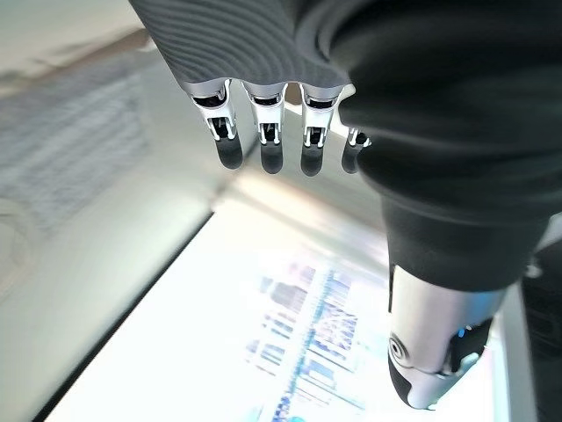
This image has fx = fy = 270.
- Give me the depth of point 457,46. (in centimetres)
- Around 4.2 centimetres
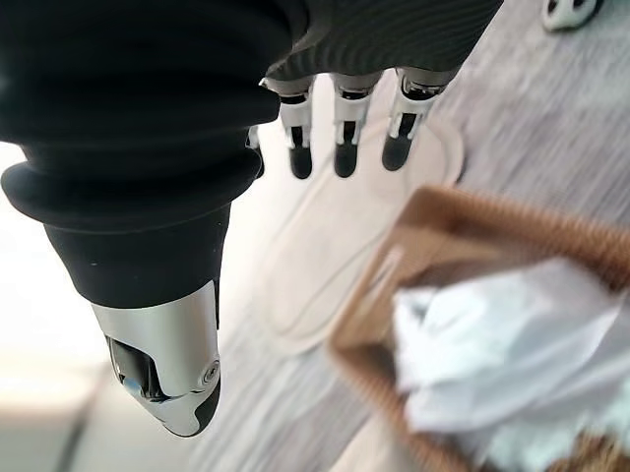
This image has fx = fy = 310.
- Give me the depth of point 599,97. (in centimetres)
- Around 49.6 centimetres
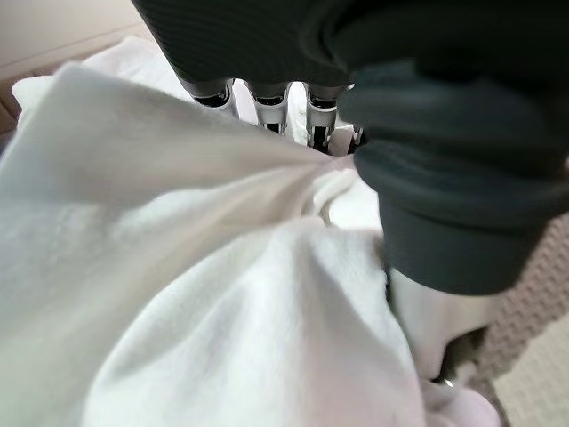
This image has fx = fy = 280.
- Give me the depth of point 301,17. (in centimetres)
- Around 6.8 centimetres
